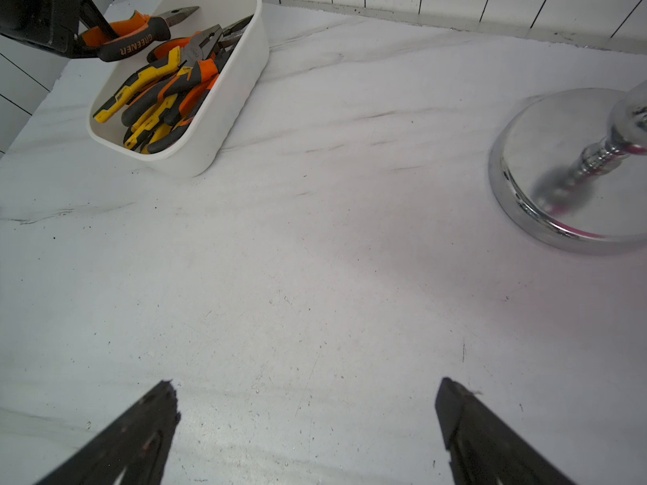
Input: How far would my fingertips travel in a straight line to get to the white storage box near (186, 159) (cm)?
Output: 29.0
